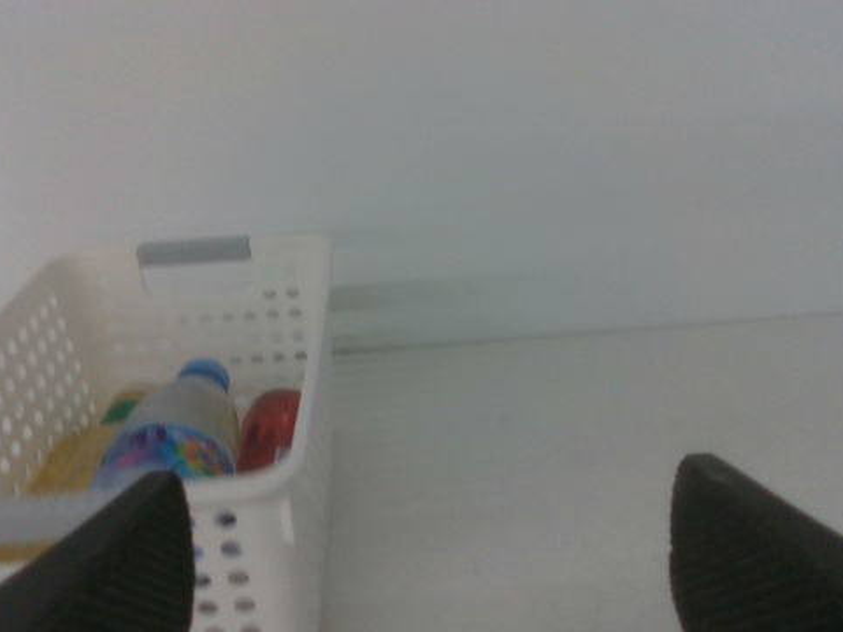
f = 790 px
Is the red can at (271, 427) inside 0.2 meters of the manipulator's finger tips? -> no
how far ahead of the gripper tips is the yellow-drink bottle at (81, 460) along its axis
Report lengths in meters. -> 0.322 meters
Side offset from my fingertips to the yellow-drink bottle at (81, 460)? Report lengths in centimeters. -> 20.1 centimeters to the left
